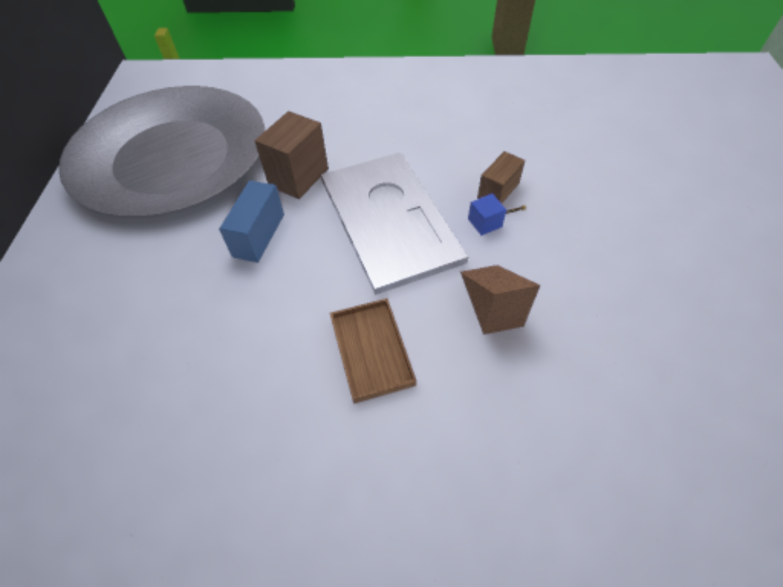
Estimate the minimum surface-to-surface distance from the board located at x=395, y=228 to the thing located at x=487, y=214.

2.8cm

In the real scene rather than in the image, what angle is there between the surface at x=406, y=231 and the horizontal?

1 degree

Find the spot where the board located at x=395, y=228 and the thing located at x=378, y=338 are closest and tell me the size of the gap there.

1.4cm

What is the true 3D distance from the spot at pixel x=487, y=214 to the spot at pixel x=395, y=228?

9.7cm

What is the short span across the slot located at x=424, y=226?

1.6cm

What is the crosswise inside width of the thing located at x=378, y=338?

5.2cm

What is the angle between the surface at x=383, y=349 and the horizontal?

0 degrees

